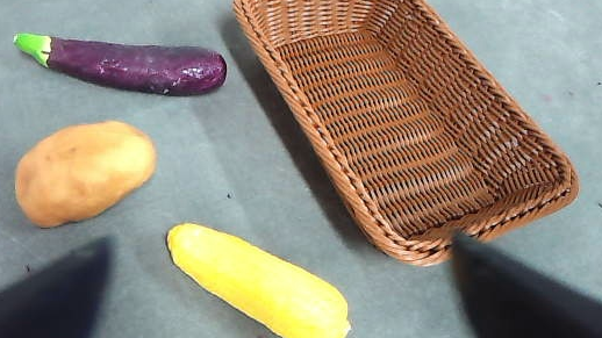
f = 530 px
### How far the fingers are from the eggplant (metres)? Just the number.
0.346

